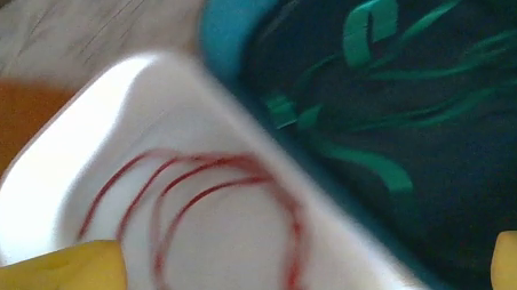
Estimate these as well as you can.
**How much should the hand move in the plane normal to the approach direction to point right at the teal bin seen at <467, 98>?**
103 millimetres right; 51 millimetres down

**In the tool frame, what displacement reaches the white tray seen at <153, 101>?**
105 millimetres left; 68 millimetres down; 210 millimetres forward

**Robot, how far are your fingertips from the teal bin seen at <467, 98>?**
213 millimetres

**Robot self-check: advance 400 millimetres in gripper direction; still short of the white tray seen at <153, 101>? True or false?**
false

